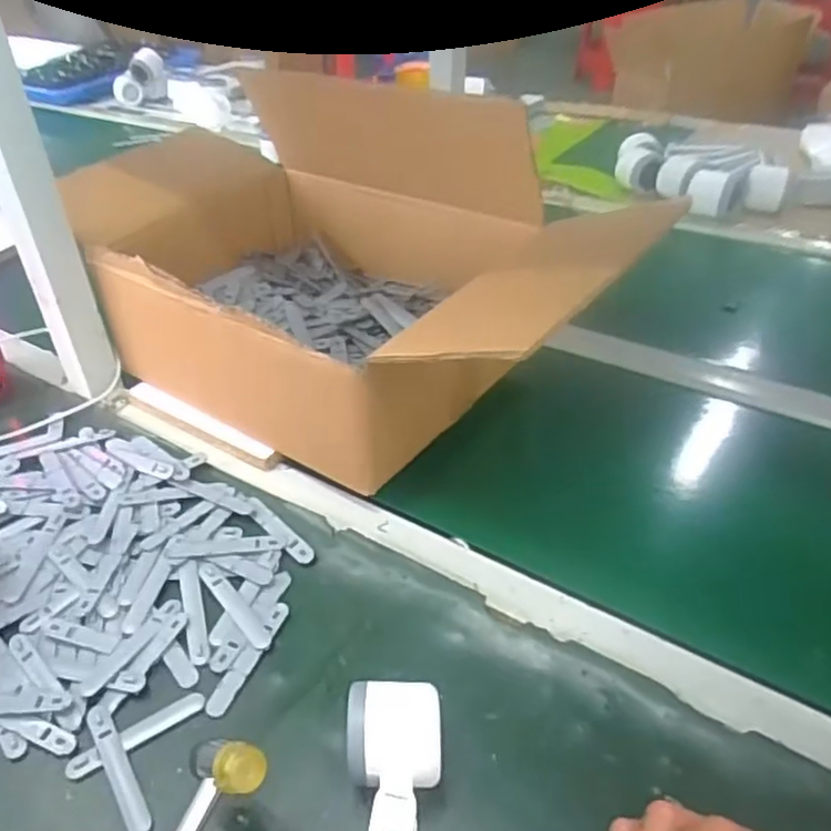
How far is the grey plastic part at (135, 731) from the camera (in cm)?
49.9
